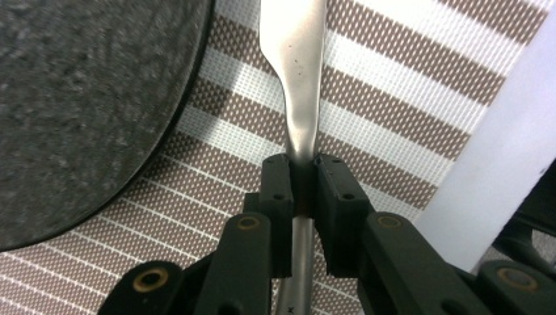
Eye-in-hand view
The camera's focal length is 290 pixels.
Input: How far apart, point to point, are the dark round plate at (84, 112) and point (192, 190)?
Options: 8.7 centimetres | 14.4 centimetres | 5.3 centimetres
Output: 5.3 centimetres
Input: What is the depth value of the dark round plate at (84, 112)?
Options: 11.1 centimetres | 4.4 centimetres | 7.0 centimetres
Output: 11.1 centimetres
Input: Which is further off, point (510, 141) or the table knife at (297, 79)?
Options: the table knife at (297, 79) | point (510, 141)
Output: point (510, 141)
